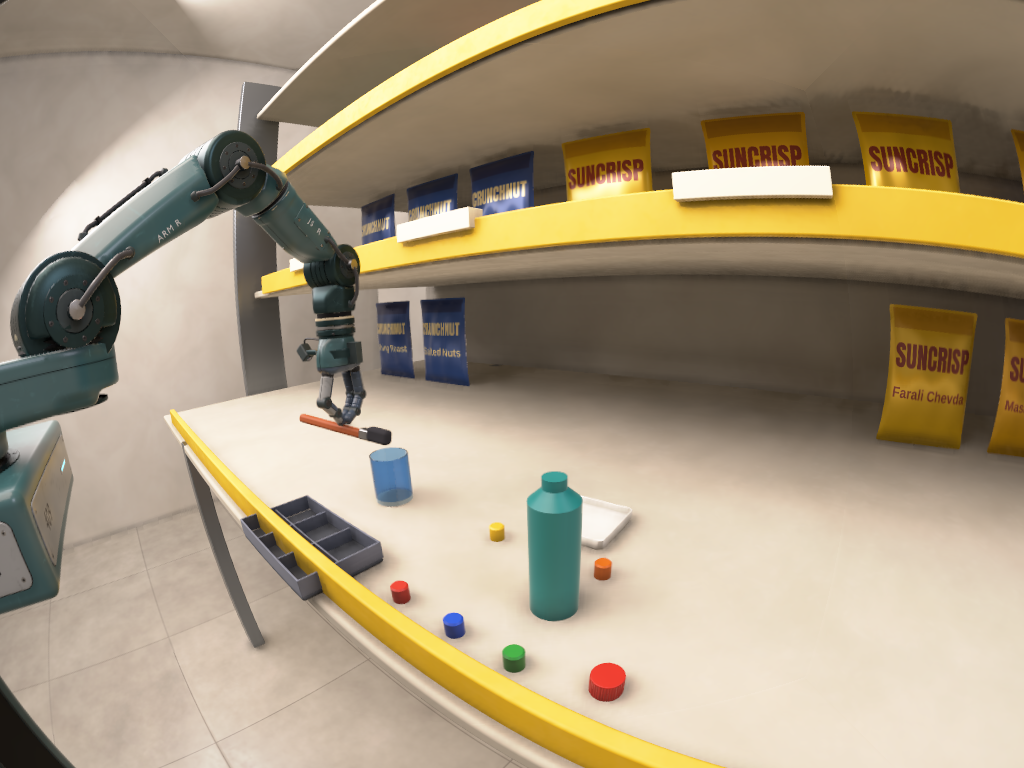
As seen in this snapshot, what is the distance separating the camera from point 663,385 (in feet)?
5.039

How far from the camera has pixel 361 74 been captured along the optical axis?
127.6 centimetres

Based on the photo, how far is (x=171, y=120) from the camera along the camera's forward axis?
169.1 centimetres

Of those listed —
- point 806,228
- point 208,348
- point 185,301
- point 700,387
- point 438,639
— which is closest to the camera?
point 438,639

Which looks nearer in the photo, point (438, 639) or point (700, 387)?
point (438, 639)

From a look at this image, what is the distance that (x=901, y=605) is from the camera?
318 mm

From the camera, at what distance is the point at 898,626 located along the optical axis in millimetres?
291

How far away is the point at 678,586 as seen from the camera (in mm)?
458

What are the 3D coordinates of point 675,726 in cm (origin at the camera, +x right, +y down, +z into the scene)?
(13.7, 28.7, 26.6)

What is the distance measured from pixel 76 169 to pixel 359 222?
206.9 centimetres

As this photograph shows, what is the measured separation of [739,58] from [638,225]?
0.497m

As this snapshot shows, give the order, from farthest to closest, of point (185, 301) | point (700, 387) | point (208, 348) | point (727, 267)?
point (208, 348), point (185, 301), point (700, 387), point (727, 267)

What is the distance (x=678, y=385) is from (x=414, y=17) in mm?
1547

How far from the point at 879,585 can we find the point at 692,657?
28.6 centimetres

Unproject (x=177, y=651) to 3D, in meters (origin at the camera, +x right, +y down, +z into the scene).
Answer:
(-1.224, 0.979, 1.035)

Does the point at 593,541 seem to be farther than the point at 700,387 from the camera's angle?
No

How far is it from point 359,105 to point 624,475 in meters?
1.105

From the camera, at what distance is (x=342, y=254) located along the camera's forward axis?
545mm

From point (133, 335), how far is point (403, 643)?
2.536 metres

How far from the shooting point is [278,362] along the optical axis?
5.725 feet

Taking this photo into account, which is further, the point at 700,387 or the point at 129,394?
the point at 129,394

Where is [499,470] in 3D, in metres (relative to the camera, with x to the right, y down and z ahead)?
(-0.025, 0.172, 0.850)

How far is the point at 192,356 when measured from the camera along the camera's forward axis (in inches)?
82.58
